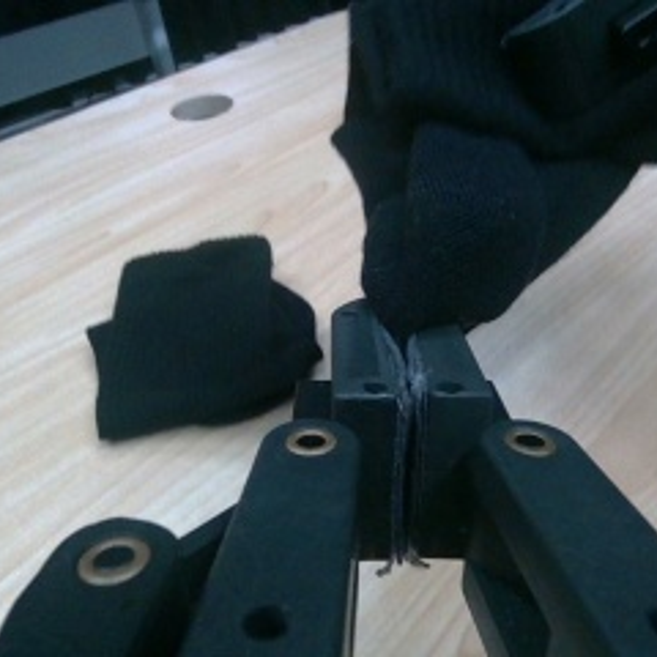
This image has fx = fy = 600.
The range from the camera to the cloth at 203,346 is 0.24 m.
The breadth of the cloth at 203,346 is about 0.09 m.
